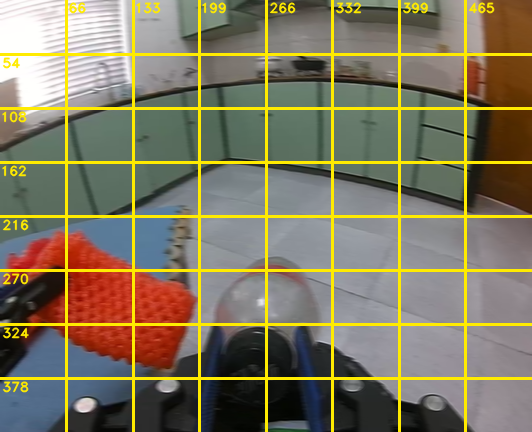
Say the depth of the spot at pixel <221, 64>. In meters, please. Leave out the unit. 2.8
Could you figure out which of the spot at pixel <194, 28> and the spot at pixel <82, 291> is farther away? spot at pixel <194, 28>
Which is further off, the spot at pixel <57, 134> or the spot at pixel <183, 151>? spot at pixel <183, 151>
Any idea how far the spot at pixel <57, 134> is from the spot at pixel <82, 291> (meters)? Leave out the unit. 1.7
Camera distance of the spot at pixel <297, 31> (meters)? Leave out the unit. 2.2
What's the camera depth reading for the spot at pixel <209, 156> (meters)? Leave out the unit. 2.4
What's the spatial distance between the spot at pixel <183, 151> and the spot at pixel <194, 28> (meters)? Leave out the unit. 1.4
